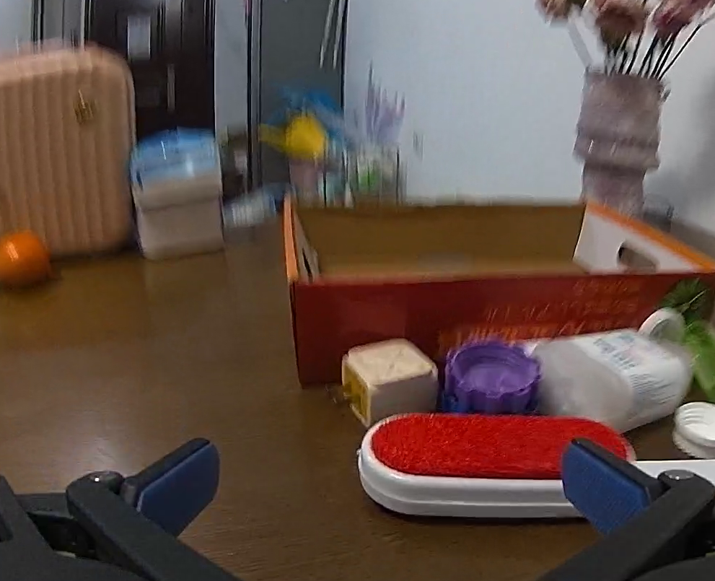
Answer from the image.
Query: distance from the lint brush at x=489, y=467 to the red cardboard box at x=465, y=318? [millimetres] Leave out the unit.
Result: 131
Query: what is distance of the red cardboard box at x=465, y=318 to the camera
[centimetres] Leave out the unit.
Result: 33.5
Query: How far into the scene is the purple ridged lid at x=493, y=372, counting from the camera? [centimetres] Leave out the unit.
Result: 28.7
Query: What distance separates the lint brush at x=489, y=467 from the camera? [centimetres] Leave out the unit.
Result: 21.9
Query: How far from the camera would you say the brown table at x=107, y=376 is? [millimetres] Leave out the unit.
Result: 343
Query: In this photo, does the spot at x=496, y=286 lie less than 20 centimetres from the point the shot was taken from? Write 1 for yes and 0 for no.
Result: 0
